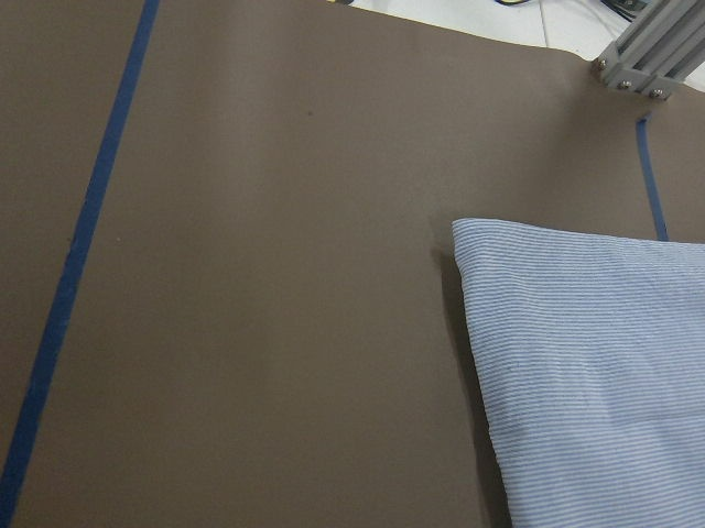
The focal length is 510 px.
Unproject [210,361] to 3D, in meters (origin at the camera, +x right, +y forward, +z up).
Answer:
(-0.076, 0.275, -0.051)

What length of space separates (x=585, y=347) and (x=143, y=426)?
268mm

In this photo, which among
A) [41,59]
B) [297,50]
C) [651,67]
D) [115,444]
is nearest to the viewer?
[115,444]

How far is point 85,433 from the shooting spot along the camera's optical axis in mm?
247

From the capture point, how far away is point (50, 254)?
0.28 meters

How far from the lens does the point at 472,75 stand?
0.41m

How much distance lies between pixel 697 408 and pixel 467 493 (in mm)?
175

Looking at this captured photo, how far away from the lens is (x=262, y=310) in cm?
29.3

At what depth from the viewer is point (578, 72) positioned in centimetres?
44.2

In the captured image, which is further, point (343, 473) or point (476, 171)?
point (476, 171)

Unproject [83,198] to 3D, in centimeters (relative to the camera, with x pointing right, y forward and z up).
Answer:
(-15.5, 29.5, 4.0)

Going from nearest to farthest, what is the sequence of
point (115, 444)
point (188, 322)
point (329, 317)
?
point (115, 444) → point (188, 322) → point (329, 317)

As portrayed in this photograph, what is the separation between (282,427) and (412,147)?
212 millimetres

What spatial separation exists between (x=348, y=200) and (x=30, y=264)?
186 millimetres

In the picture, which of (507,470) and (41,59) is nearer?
(507,470)

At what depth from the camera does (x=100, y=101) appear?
323 mm

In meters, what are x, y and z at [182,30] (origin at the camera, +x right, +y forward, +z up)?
(-0.120, 0.361, 0.168)

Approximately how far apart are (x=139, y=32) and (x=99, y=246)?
0.16 metres

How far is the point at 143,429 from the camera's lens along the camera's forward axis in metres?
0.25

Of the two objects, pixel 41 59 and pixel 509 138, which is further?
pixel 509 138

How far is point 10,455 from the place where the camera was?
23.6 centimetres

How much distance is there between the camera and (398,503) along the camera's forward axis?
0.879 ft

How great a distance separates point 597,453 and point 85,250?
317 mm
